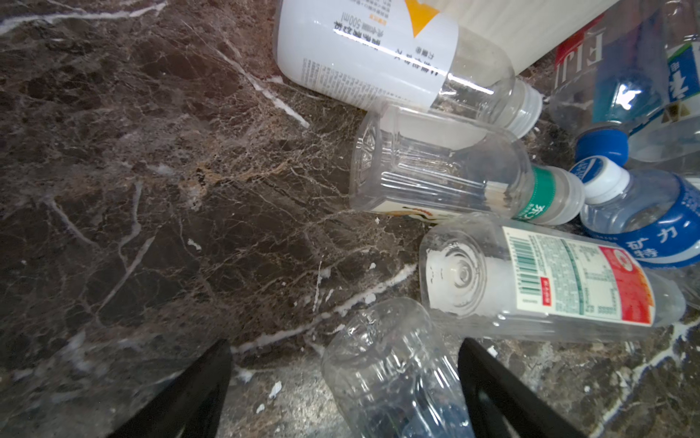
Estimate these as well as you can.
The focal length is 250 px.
Counting objects from the left edge of the photo, would the white bottle at pixel 361,50 be counted before the white-labelled bottle at pixel 518,280?
Options: no | yes
yes
From the camera's view, which way should the blue-labelled bottle at pixel 628,203 not be slid if it is meant to get closer to the white bottle at pixel 361,50 sideways: right or left?
Options: right | left
right
To help someone find the blue-labelled bottle at pixel 628,203, should I tell them to look right of the white-labelled bottle at pixel 518,280 in the image?
Options: yes | no
yes
With pixel rows counted downward from the top edge, which has the smaller row number, the white bottle at pixel 361,50 or the blue-labelled bottle at pixel 628,203?
Options: the white bottle | the blue-labelled bottle
the white bottle
